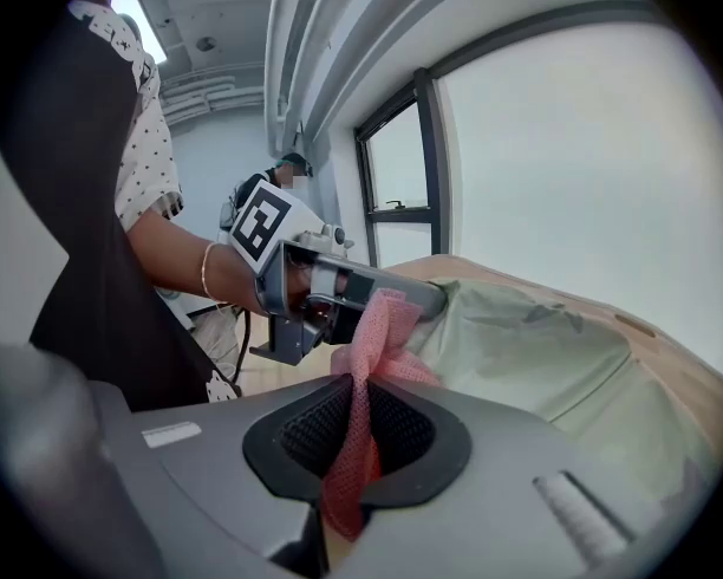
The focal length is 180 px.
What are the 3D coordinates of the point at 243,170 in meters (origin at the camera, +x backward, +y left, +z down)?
(-1.834, 1.556, -1.572)

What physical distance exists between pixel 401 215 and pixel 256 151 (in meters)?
2.18

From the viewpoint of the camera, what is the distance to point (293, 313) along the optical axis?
146 mm

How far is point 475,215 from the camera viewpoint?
84.2 centimetres

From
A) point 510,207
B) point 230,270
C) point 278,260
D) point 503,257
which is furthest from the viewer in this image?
point 503,257

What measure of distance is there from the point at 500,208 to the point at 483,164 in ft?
0.78

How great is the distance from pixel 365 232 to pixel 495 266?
1.26m

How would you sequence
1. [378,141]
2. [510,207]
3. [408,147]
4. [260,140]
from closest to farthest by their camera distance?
[510,207] < [408,147] < [378,141] < [260,140]

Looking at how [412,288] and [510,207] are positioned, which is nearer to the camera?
[412,288]

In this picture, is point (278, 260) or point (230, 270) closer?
point (278, 260)

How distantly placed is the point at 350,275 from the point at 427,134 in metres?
1.16

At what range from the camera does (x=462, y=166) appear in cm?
78.6

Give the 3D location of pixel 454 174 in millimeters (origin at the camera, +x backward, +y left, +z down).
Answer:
(-847, -533, -657)

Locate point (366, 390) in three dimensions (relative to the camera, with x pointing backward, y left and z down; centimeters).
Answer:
(-9.9, -0.3, 6.1)

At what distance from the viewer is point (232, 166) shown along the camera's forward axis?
173.8 centimetres

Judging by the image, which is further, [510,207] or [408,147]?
[408,147]

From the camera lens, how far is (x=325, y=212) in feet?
6.63

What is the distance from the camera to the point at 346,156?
1.45m

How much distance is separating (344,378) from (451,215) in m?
1.13

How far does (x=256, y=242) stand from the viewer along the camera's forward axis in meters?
0.13

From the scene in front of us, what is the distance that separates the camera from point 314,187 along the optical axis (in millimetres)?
2024

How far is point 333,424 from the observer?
0.262 ft

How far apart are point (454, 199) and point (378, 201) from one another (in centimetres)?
84.8
